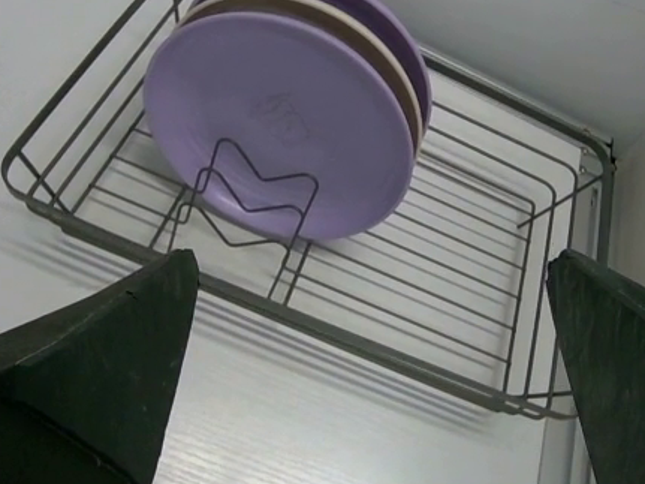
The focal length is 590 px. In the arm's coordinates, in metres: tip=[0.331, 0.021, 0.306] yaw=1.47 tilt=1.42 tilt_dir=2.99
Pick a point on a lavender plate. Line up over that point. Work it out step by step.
Lavender plate: at (276, 113)
Spot straight below the gripper: (232, 443)
Gap right in the picture ≈ -0.007 m (as if seen from straight overhead; perspective puts the point's pixel right of the landing spot)
Gap up in the picture ≈ 0.194 m
Picture right, in the arm's axes = (cos(yaw), sin(yaw)) = (cos(1.47), sin(1.47)) = (0.101, 0.995)
Picture up, in the arm's axes = (-sin(yaw), cos(yaw)) = (-0.995, 0.101)
Move = gap right × picture right + gap up × picture up = -0.007 × (0.101, 0.995) + 0.194 × (-0.995, 0.101) = (-0.194, 0.013) m
Goal = tip + move = (0.331, 0.021) + (-0.194, 0.013) = (0.137, 0.034) m
Distance to move = √((-0.194)² + 0.013²) = 0.194 m
Already lined up (within 0.02 m)? 0.194 ≥ 0.02, so no
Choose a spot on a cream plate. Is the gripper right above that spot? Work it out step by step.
Cream plate: at (380, 50)
Spot straight below the gripper: (232, 443)
Gap right in the picture ≈ 0.046 m
Gap up in the picture ≈ 0.202 m
Picture right, in the arm's axes = (cos(yaw), sin(yaw)) = (cos(1.47), sin(1.47)) = (0.101, 0.995)
Picture up, in the arm's axes = (-sin(yaw), cos(yaw)) = (-0.995, 0.101)
Move = gap right × picture right + gap up × picture up = 0.046 × (0.101, 0.995) + 0.202 × (-0.995, 0.101) = (-0.196, 0.066) m
Goal = tip + move = (0.331, 0.021) + (-0.196, 0.066) = (0.135, 0.087) m
Distance to move = √((-0.196)² + 0.066²) = 0.207 m
Lined up (within 0.02 m)? 0.207 ≥ 0.02, so no
